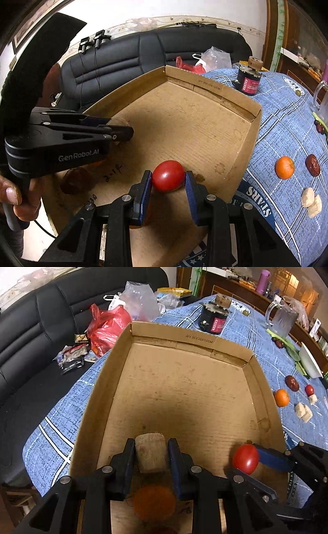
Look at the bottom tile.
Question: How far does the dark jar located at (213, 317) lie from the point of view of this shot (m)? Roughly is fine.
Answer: 0.24 meters

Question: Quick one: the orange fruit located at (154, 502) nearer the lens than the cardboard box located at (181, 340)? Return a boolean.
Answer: true

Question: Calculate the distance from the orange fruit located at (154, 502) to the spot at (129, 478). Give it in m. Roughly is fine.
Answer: 0.03 meters

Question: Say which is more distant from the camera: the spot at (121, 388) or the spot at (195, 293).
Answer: the spot at (195, 293)

